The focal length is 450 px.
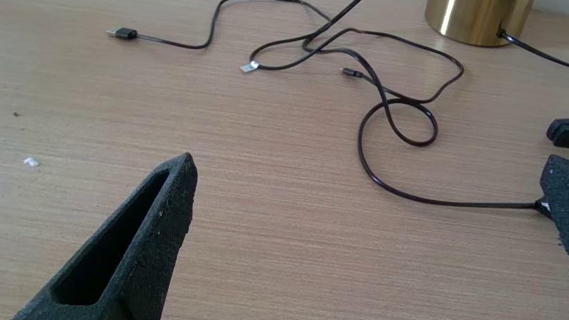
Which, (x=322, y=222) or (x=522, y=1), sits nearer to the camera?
(x=322, y=222)

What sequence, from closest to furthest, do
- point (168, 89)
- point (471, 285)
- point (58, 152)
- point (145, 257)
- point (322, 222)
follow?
point (145, 257) → point (471, 285) → point (322, 222) → point (58, 152) → point (168, 89)

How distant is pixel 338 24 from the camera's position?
53.5cm

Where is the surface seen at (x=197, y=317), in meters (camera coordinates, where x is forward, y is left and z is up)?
(0.284, 0.052, -0.097)

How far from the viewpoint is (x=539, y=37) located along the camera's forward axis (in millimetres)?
524

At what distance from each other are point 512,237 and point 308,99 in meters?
0.218

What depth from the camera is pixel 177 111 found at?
42.0 centimetres

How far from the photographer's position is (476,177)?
1.210 feet

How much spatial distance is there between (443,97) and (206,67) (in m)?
0.236

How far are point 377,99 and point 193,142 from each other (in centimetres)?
17.7

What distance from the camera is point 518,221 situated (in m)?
0.338

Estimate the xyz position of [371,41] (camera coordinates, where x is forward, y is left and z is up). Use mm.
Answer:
(512, -99, 133)

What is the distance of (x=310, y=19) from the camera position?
1.769 feet

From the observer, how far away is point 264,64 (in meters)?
0.474

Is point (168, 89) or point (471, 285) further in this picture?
point (168, 89)

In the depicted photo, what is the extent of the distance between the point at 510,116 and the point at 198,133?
0.292m

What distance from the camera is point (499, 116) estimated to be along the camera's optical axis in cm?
42.4

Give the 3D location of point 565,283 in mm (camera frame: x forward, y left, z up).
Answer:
(299, -198, -87)

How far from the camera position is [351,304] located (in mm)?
289

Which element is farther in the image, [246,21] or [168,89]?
[246,21]

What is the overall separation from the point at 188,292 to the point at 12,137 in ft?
0.689

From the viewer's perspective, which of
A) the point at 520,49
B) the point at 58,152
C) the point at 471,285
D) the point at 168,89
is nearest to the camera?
the point at 471,285

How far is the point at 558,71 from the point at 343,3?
26.3 centimetres
